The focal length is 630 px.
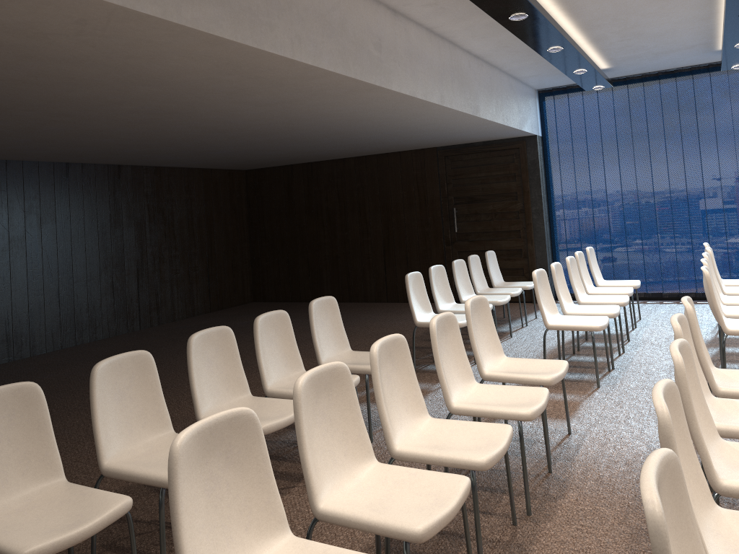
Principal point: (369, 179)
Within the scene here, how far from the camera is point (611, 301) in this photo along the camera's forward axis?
6.10m

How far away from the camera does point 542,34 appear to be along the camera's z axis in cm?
550

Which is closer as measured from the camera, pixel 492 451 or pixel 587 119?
pixel 492 451

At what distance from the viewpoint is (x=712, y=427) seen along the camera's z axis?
252 cm

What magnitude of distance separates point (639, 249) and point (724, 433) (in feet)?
21.5

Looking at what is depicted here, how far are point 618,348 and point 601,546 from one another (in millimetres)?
3462

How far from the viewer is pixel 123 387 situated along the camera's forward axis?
2991 millimetres

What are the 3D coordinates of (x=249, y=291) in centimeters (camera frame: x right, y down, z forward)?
(-221, 206, 1164)

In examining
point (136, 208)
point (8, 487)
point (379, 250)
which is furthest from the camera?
point (379, 250)

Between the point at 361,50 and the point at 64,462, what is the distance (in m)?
3.45

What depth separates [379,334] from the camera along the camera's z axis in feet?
25.4

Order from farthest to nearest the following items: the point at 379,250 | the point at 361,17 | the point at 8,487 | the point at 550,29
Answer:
the point at 379,250 → the point at 550,29 → the point at 361,17 → the point at 8,487

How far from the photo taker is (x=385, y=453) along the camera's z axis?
390cm

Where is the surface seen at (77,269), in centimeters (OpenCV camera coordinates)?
(-396, 122, 858)

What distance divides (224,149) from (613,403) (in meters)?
5.68

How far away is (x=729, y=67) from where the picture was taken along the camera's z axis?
24.9 ft

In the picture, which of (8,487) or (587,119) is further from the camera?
(587,119)

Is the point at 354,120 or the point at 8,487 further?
the point at 354,120

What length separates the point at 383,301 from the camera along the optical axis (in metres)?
10.4

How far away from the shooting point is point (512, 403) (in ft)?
10.7

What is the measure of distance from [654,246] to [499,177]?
7.69 feet

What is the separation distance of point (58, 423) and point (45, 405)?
2821mm

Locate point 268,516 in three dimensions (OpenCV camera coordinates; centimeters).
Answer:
(-32, 106, 199)
